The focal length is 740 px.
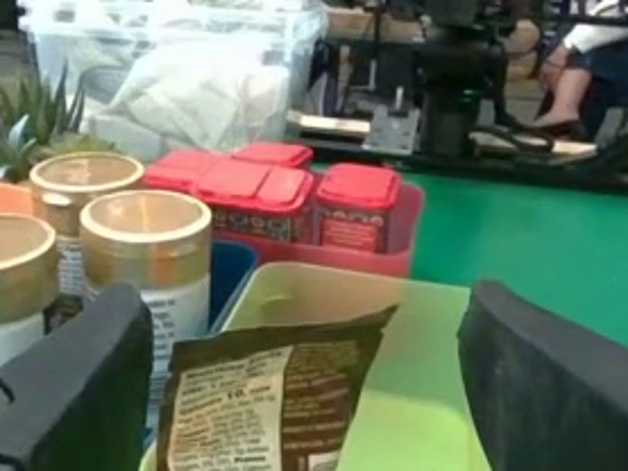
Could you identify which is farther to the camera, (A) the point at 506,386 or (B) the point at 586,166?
(B) the point at 586,166

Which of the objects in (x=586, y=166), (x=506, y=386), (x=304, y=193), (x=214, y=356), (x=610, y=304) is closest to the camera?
(x=506, y=386)

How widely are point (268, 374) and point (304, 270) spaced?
0.510 feet

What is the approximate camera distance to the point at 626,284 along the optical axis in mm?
550

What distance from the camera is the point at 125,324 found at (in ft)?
0.288

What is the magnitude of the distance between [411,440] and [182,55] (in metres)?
0.433

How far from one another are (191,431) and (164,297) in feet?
0.218

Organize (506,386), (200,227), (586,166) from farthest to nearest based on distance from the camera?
(586,166) > (200,227) > (506,386)

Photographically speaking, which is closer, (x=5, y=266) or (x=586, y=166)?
(x=5, y=266)

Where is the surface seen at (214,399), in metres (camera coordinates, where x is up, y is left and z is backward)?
(-0.058, 0.036, -0.264)

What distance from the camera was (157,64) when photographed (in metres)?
0.659

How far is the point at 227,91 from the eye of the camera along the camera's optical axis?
0.659 metres

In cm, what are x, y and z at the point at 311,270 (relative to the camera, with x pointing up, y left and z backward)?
(-1.9, 0.3, -42.1)

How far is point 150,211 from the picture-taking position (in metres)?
0.316

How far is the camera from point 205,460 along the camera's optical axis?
0.894 feet

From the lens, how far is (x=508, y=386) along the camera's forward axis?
0.093 m

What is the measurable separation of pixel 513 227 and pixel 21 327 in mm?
449

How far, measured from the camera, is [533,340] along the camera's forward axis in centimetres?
8.8

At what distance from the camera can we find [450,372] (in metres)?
0.400

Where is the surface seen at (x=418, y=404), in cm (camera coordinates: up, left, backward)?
(-8.4, -5.1, -38.1)

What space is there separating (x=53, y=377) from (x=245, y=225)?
353mm

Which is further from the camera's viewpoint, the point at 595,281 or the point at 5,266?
the point at 595,281

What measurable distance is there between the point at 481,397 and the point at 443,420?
11.12 inches
